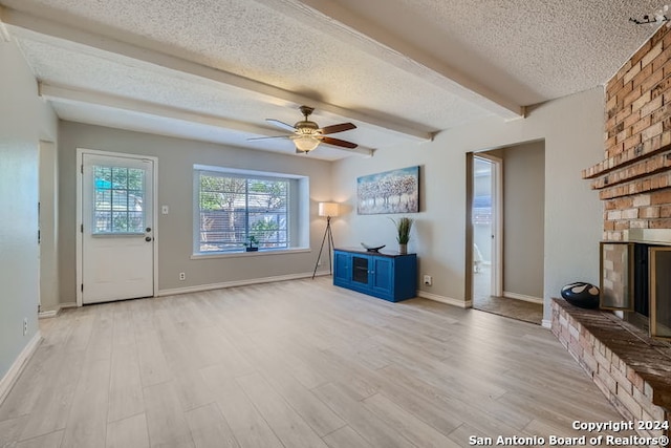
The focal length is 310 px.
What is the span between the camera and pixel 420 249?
453 centimetres

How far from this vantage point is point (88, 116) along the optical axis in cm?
370

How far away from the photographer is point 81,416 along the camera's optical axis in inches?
67.8

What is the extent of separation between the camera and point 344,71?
256 centimetres

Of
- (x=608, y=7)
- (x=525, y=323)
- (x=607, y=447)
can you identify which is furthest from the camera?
(x=525, y=323)

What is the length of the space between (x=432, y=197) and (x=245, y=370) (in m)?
3.24

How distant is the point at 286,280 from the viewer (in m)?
5.59

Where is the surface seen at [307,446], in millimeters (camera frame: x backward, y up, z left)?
(-1501, -1071, 134)

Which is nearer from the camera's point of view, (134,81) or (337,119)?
(134,81)

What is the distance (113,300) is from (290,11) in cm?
425

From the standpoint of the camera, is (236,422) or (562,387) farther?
(562,387)

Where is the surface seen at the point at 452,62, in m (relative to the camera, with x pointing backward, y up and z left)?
(-2.41, 1.25, -0.90)

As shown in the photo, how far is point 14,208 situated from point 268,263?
3.59 metres

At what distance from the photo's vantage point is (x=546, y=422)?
1675 mm

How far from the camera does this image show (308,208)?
19.8 ft

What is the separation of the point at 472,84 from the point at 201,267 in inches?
170

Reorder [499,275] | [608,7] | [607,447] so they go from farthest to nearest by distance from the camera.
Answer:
1. [499,275]
2. [608,7]
3. [607,447]

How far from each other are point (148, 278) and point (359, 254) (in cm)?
304

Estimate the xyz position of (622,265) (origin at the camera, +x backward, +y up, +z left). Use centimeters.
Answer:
(-235, -32, -217)

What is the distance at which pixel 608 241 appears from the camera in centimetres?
244

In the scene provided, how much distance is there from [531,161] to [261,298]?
4172mm

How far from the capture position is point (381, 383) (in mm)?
2074

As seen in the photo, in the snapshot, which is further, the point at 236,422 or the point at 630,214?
the point at 630,214
